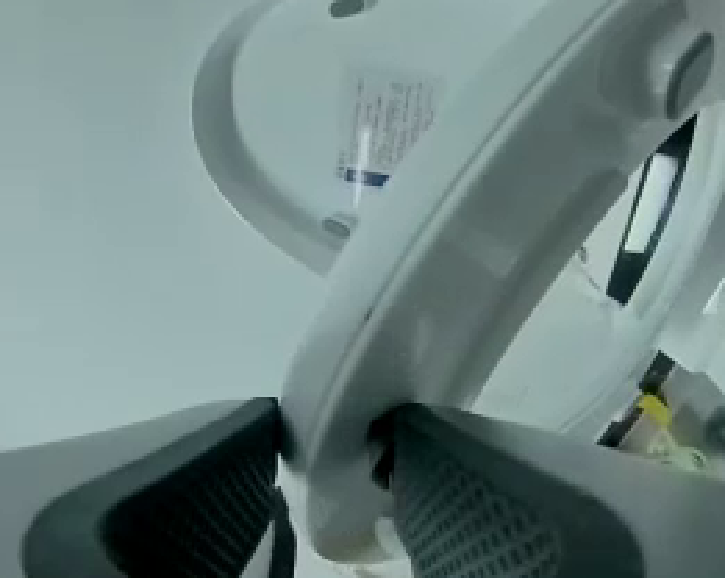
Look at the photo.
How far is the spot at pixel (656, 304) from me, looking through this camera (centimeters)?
Roughly 38.2 cm from the viewpoint.
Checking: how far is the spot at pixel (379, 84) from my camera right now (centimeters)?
38.7 cm.
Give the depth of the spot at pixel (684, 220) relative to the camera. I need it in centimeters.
The spot at pixel (684, 220) sits about 33.4 cm away.
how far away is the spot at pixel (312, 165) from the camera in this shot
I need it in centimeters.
That's 45.1 cm.
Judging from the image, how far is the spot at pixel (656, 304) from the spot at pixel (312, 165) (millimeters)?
393 mm
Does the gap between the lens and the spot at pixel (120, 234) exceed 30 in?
No
